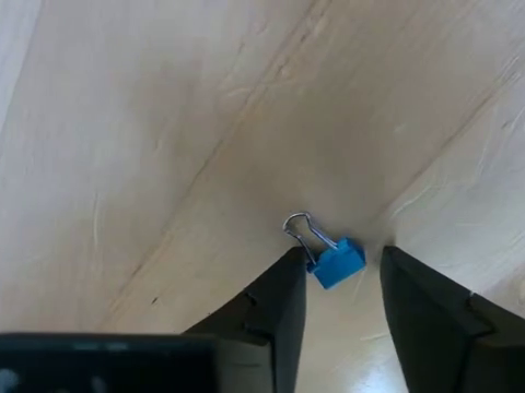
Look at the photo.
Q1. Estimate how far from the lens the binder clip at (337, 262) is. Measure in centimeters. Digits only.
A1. 10.2

